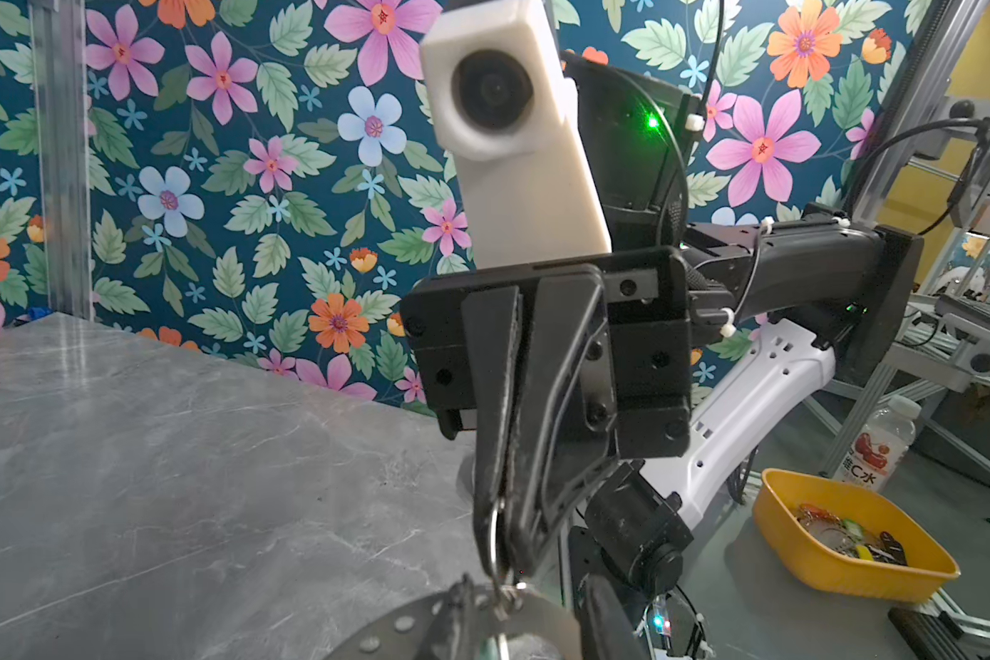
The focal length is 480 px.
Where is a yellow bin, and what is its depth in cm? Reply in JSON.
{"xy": [837, 574], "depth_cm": 58.8}
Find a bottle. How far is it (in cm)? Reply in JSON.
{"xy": [880, 446], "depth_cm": 77.4}
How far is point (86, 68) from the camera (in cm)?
60.2
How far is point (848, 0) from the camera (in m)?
0.569
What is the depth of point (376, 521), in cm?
50.5
